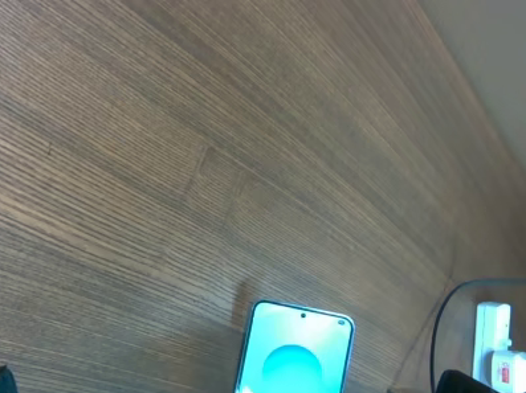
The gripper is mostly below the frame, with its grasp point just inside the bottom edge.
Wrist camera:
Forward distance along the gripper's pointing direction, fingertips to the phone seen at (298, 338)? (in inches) about 6.1 in
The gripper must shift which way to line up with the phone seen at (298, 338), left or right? right
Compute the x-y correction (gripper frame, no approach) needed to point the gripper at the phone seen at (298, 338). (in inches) 1.7 in to the right, then 4.4 in down
